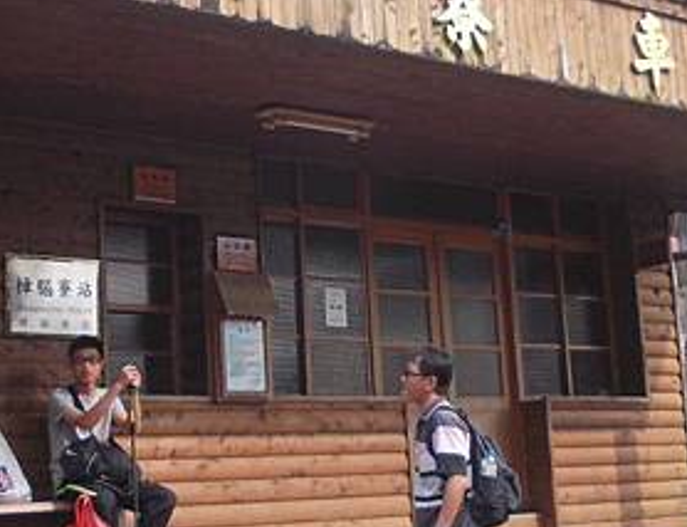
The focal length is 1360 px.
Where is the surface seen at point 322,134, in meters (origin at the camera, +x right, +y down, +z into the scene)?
(-0.14, -0.84, 8.94)

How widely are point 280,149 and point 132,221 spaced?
1.18m

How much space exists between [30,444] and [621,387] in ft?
17.5

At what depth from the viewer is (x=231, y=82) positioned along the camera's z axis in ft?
24.7

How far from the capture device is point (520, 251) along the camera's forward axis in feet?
35.5

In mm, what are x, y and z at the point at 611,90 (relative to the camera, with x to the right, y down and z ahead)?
(1576, -1017, 7908)

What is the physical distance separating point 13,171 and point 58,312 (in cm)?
86

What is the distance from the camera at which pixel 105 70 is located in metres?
7.20

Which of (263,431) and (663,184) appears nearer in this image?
(263,431)

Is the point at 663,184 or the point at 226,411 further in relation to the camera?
the point at 663,184

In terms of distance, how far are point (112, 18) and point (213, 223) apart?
275 centimetres

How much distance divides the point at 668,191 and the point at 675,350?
141cm

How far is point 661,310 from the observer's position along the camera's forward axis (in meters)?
11.5

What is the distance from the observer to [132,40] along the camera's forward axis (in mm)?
6678

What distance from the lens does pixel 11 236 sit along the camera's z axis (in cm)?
798

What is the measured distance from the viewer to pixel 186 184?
346 inches

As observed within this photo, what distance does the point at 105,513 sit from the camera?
7.15 meters

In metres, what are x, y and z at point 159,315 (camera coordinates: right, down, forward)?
(-1.17, 0.33, 8.74)

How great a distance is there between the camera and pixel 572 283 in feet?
36.7

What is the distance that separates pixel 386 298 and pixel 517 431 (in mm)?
1537
